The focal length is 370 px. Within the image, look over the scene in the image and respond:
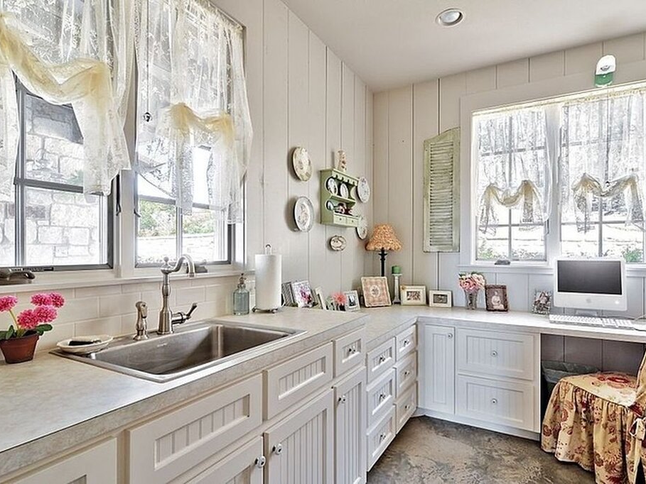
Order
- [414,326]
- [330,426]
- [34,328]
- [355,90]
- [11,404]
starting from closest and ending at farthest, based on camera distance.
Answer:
[11,404], [34,328], [330,426], [414,326], [355,90]

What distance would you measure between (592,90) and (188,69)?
2.76m

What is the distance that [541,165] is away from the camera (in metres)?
2.85

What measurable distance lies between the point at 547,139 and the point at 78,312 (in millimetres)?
3163

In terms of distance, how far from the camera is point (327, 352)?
1569 mm

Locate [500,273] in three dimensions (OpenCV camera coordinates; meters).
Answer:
(1.44, 0.26, 2.99)

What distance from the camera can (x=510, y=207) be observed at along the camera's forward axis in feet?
9.72

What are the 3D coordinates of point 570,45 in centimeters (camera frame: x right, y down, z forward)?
(182, -144, 270)

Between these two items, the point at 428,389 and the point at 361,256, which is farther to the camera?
the point at 361,256

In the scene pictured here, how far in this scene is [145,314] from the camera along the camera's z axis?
4.67 ft

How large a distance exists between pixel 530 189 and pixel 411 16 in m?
1.55

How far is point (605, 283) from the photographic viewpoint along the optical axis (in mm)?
2501

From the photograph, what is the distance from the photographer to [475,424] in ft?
8.60

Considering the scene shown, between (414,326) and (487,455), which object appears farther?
(414,326)

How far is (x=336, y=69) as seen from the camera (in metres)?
2.93

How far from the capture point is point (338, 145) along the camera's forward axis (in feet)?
9.73

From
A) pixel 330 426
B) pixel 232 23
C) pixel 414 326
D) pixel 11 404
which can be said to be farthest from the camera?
pixel 414 326

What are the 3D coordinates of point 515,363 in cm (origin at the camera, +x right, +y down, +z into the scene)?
(128, 80, 245)

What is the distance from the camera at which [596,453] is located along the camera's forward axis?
2007mm

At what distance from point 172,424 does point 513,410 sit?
2.35 m

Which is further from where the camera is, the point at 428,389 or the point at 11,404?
the point at 428,389

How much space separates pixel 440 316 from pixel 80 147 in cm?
238

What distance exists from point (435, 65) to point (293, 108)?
1386 millimetres
